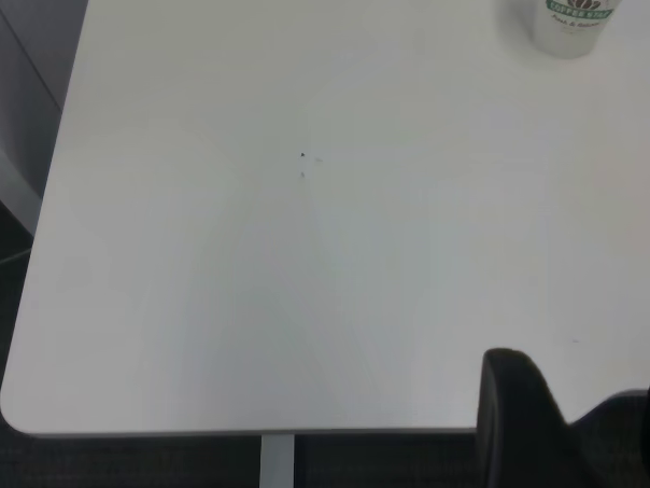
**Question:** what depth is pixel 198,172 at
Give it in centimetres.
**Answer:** 57.3 cm

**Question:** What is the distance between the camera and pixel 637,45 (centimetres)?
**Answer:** 61.7 cm

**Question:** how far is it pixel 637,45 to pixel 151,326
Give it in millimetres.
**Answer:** 504 mm

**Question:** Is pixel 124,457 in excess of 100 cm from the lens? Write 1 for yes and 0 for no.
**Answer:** 1

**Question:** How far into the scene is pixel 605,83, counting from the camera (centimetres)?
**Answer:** 59.8 cm

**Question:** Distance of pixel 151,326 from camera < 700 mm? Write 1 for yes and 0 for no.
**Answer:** 1

